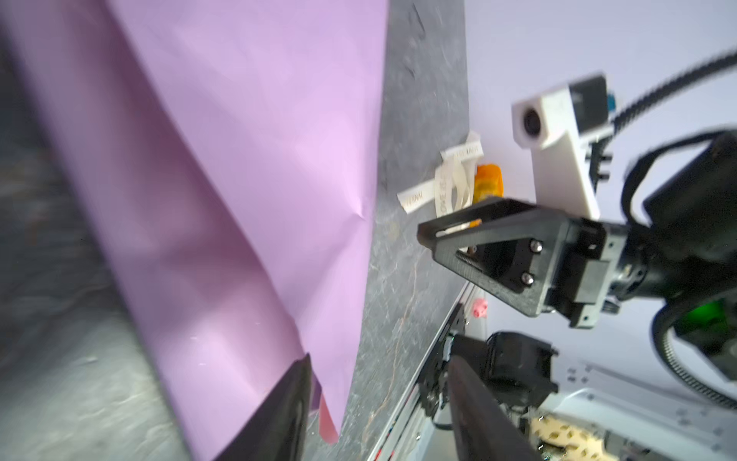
[INFO] the cream lettered ribbon located at (446, 179) observed depth: 38.8 cm.
[INFO] the spot at pixel (527, 121) depth value: 17.3 cm.
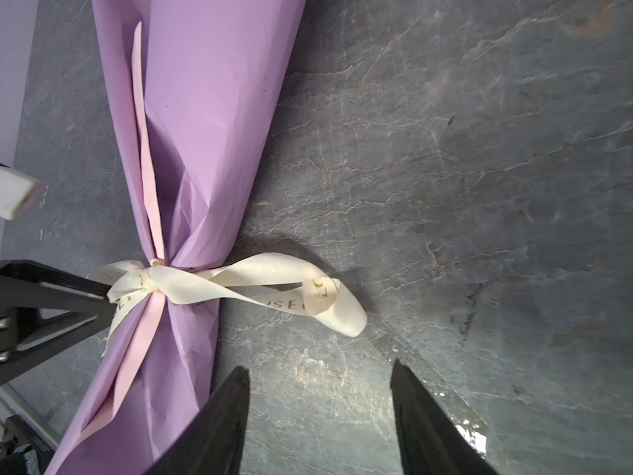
[INFO] the cream lettered ribbon located at (277, 263) observed depth: 18.3 cm.
[INFO] the spot at pixel (343, 56) depth value: 19.6 cm.
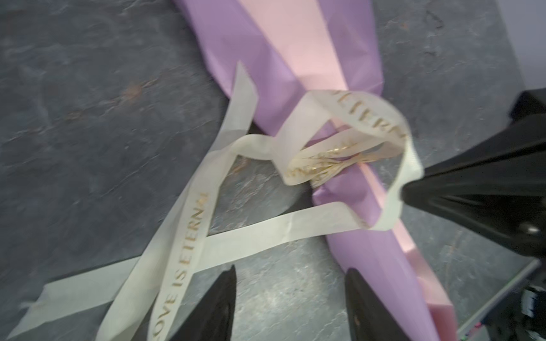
[INFO] the cream ribbon located at (181, 231) observed depth: 19.6 cm.
[INFO] the spot at pixel (379, 74) depth value: 20.4 cm.
